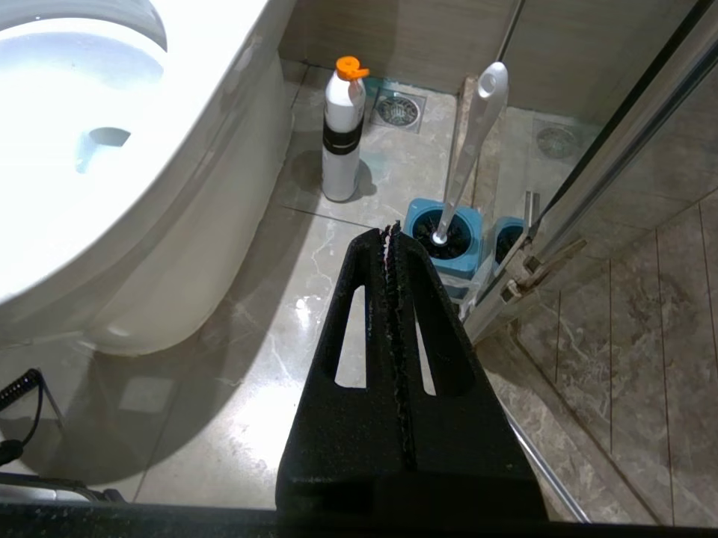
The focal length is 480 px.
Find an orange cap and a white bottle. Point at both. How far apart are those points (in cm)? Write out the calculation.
Orange cap: at (349, 64), depth ≈ 64.1 cm
White bottle: at (345, 96), depth ≈ 65.6 cm
Gap in the image plane ≈ 3.7 cm
Depth gap = 65.6 − 64.1 = 1.5 cm
Distance = √(gap in the image plane² + depth gap²) = √(3.7² + 1.5²) = 4.0 cm
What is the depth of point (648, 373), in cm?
69.5
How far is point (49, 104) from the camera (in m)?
0.586
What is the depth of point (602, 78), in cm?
84.0
